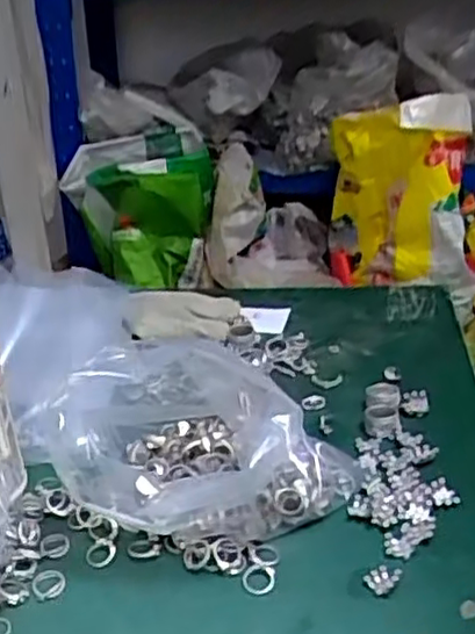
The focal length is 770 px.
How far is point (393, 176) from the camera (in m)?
1.522
